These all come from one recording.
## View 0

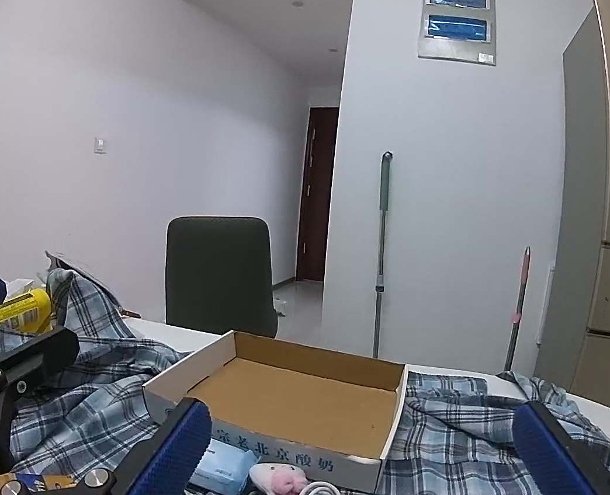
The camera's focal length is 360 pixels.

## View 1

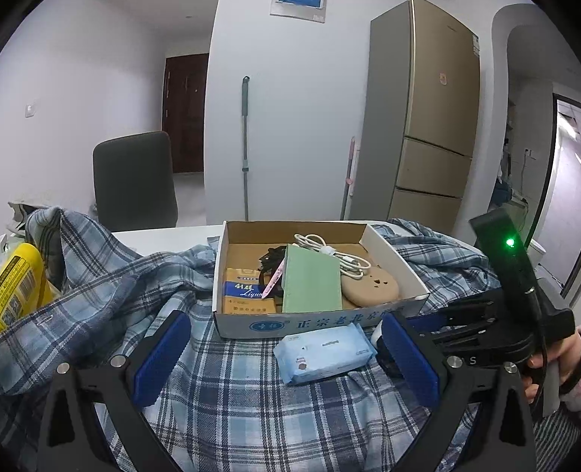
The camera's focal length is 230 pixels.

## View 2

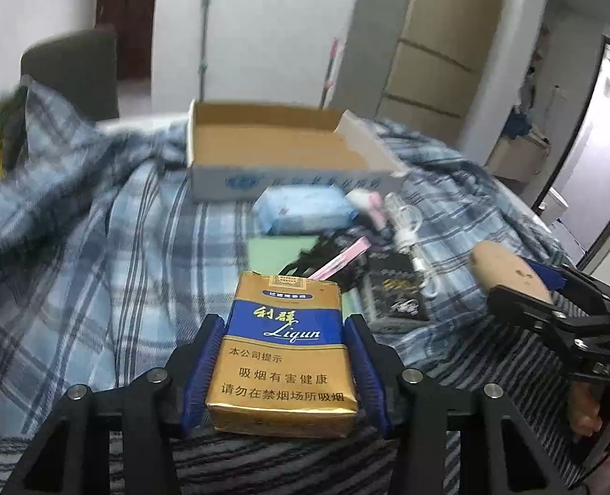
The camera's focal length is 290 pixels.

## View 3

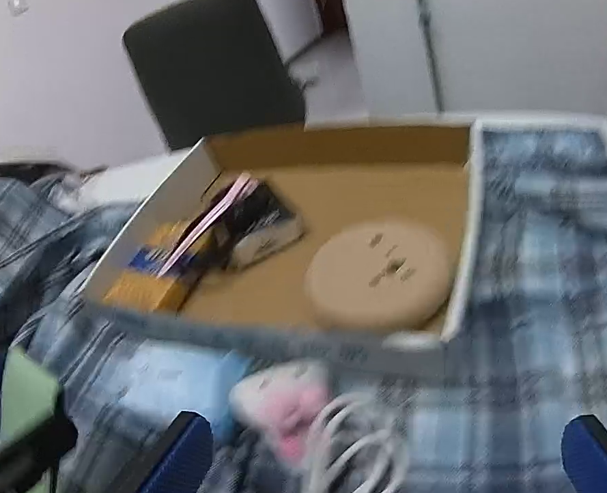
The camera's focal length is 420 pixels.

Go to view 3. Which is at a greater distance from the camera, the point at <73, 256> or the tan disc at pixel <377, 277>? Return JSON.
{"result": "point at <73, 256>"}
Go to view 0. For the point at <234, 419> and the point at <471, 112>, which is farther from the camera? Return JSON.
{"result": "point at <471, 112>"}
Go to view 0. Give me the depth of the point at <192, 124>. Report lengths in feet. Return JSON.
{"result_ft": 8.0}
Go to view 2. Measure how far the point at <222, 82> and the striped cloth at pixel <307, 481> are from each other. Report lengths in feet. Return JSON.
{"result_ft": 4.9}
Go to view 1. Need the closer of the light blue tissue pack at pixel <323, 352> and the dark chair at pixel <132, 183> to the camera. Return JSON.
{"result": "light blue tissue pack"}
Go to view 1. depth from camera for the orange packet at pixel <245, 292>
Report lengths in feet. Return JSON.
{"result_ft": 0.8}
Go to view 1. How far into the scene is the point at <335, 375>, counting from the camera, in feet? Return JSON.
{"result_ft": 0.6}
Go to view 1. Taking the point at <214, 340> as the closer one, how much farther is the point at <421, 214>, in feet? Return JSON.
{"result_ft": 2.9}
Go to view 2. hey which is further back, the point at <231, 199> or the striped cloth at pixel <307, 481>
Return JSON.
{"result": "point at <231, 199>"}
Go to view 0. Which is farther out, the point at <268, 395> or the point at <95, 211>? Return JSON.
{"result": "point at <95, 211>"}
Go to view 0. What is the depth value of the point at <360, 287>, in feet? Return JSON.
{"result_ft": 4.9}
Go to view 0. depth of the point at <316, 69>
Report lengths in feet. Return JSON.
{"result_ft": 12.0}
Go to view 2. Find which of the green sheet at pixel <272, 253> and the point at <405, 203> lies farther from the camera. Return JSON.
{"result": "point at <405, 203>"}
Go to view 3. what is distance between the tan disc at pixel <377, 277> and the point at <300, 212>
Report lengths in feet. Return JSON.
{"result_ft": 0.3}
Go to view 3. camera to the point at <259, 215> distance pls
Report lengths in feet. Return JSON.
{"result_ft": 0.9}
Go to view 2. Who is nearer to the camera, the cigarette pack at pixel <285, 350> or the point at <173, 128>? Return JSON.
{"result": "cigarette pack at pixel <285, 350>"}
